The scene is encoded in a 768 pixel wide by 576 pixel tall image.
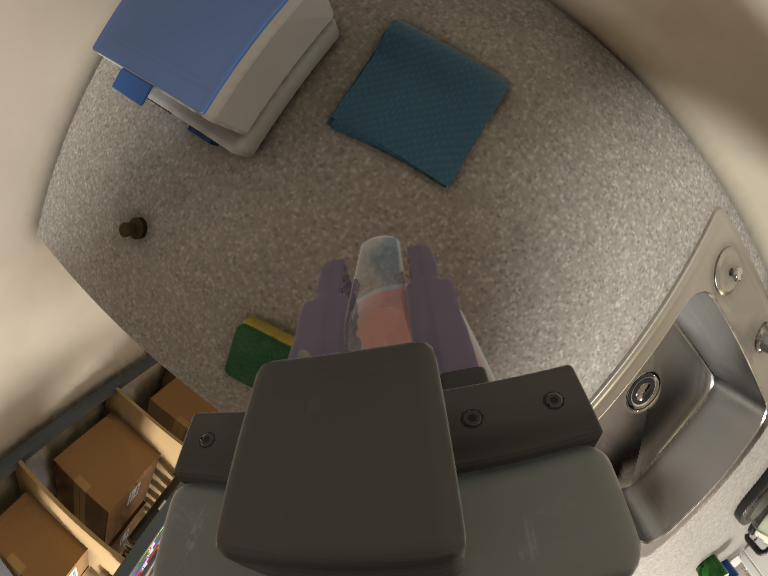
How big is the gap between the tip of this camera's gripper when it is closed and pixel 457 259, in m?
0.19

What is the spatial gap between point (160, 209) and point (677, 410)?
993 millimetres

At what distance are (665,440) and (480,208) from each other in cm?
73.8

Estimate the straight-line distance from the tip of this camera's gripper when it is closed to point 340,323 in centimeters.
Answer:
4.8

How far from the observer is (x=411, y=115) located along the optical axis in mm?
297

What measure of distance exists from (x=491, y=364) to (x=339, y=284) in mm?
268

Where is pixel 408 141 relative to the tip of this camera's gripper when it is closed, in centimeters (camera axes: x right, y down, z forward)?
(2.4, -13.0, 14.3)

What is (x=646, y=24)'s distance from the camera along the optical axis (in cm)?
19.2

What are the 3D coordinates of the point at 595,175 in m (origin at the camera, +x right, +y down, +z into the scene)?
(0.219, -0.116, 0.301)

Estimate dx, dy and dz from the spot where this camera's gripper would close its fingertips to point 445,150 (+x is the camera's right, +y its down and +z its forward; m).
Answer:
(0.058, -0.123, 0.144)

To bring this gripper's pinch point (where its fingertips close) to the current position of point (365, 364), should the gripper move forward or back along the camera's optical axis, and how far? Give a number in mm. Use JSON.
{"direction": "back", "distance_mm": 105}

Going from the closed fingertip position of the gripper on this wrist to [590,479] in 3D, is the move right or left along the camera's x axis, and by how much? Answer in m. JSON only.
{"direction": "right", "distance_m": 0.038}

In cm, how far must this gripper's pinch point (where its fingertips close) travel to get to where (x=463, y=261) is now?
19.0

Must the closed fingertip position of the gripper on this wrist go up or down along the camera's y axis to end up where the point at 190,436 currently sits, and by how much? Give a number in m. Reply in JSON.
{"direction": "down", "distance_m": 0.041}

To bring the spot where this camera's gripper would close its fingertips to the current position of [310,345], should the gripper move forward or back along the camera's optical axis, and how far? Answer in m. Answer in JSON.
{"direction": "back", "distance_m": 0.052}

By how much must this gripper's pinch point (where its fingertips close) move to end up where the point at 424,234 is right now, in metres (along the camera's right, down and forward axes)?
(0.040, -0.046, 0.168)

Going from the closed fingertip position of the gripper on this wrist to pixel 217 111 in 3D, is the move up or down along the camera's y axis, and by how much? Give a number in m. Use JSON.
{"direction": "up", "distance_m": 0.125}

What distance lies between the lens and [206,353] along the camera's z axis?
0.37 meters

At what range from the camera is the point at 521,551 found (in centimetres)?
4.1

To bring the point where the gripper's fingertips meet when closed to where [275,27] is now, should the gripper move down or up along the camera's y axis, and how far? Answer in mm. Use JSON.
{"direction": "up", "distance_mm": 185}
